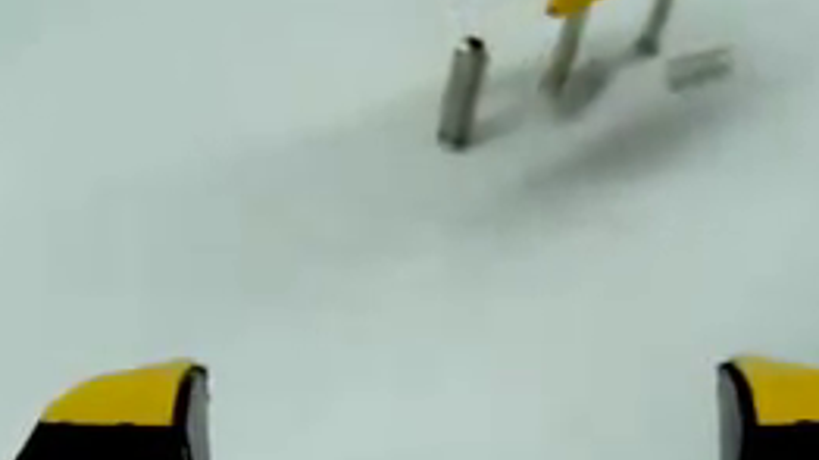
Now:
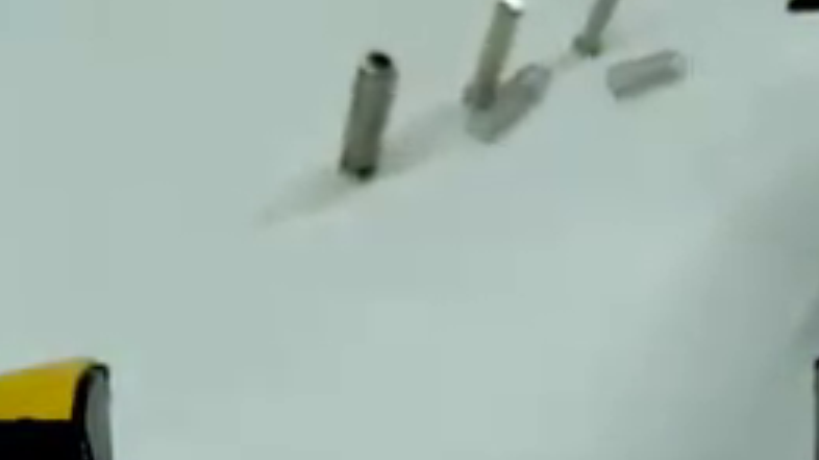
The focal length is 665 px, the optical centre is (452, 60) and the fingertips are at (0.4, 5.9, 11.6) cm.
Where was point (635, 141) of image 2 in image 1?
[693, 129]
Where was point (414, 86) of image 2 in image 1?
[501, 69]
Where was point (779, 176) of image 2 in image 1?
out of view
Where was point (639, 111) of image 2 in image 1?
[695, 102]
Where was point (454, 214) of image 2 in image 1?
[534, 193]
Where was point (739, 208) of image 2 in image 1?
[786, 185]
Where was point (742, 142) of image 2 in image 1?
[788, 129]
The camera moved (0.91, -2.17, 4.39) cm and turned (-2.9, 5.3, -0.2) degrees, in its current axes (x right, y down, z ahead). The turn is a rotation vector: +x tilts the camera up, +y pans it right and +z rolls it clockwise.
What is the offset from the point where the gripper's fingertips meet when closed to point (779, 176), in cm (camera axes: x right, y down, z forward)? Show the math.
Same point in image 1: out of view, so can't triangulate
Depth by eye ~ 31.8 cm
Right of the camera ~ 17.4 cm
Down from the camera ~ 6.1 cm
From the fingertips = (right, down, depth) - fingertips = (17.4, 6.1, 31.8) - (0.4, 5.9, 11.6) = (17.0, 0.2, 20.2) cm
Would the fingertips close on that exact spot? no
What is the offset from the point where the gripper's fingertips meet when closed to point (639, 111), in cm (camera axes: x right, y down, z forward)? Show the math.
Same point in image 1: (695, 102)
Lens distortion: small
With the camera's turn undone = (695, 102) rotated by (2.9, -5.3, 0.2) degrees = (627, 68)
Parallax in y = 68 - 111 = -43 px
Pixels from centre = 68 - 60 = 8 px
Depth = (focal length * move down - pixels from centre * move ahead) / parallax = (665 * (-2.17) - 8 * 4.39) / (-43) = (-1443.05 - 35.12) / (-43) = -1478.17 / (-43) = 34.4 cm
Right of the camera ~ 10.0 cm
Down from the camera ~ 2.7 cm
From the fingertips = (right, down, depth) - fingertips = (10.0, 2.7, 34.4) - (0.4, 5.9, 11.6) = (9.6, -3.2, 22.8) cm
Would the fingertips close on that exact spot? no
